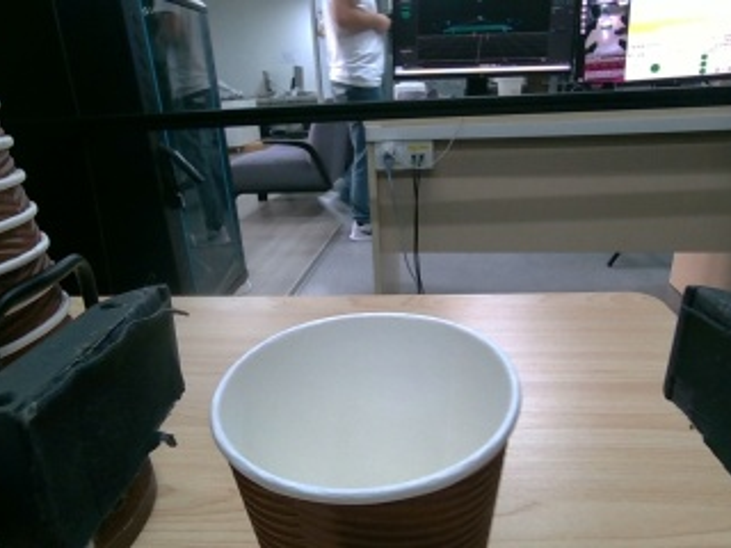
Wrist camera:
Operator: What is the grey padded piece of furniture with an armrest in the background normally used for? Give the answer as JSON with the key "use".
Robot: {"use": "sitting on"}
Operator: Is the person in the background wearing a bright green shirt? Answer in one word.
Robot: No
Operator: which is nearer, the cup near column 364, row 421 or the desk near column 592, row 186
Robot: cup
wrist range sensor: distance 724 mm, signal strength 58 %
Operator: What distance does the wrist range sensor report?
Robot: 724 mm
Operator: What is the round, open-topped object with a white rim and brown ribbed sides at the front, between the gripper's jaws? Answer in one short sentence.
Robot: It is a paper cup.
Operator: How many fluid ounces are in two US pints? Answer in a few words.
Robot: 32 US fluid ounces
